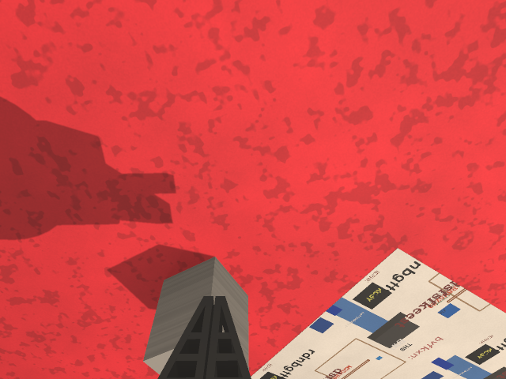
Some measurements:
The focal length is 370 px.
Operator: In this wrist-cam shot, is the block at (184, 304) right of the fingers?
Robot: No
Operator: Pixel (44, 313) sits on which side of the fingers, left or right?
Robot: left
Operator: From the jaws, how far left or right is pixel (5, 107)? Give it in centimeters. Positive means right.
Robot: -8.3
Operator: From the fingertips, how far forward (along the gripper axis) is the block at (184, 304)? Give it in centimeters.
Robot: 2.2
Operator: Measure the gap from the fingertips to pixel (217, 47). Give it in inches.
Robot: 3.8
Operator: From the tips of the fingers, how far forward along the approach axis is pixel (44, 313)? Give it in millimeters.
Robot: 45
